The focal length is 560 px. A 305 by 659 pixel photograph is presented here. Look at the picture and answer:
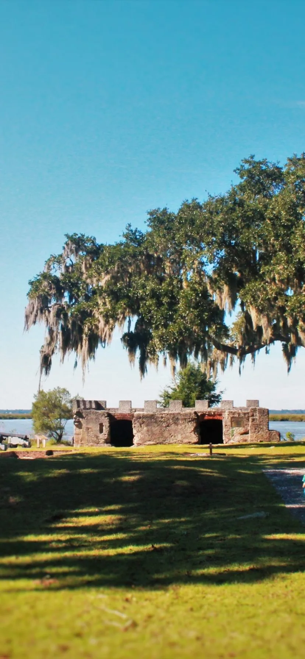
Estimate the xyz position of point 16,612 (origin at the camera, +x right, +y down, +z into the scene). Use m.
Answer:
(-1.07, 2.23, 4.38)

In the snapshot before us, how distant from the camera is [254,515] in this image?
10.0 metres

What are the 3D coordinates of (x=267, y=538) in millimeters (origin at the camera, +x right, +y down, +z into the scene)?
(1724, 3137, 8344)

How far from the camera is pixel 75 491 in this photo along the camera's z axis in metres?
11.0

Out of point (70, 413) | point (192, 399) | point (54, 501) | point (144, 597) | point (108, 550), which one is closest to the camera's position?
point (144, 597)

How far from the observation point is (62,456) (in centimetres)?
1791

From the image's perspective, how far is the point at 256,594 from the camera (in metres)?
5.82

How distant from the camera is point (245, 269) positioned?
82.6ft

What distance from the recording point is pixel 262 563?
7.02m

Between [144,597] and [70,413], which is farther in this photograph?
[70,413]

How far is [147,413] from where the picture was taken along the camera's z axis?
97.5 ft

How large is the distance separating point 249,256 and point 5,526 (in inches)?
748

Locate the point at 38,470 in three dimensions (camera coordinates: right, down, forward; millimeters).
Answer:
(-2547, 3165, 12445)

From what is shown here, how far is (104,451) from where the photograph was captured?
2289cm

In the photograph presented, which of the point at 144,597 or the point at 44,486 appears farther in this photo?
the point at 44,486

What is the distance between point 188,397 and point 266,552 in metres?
39.0

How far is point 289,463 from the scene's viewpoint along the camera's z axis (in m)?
18.8

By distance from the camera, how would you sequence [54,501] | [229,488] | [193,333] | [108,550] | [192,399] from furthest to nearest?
[192,399] → [193,333] → [229,488] → [54,501] → [108,550]

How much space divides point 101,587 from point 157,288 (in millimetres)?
20251

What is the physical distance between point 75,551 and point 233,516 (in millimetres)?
3889

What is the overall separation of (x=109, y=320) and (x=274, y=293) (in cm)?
808

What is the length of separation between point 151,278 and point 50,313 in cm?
640

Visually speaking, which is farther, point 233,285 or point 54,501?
point 233,285
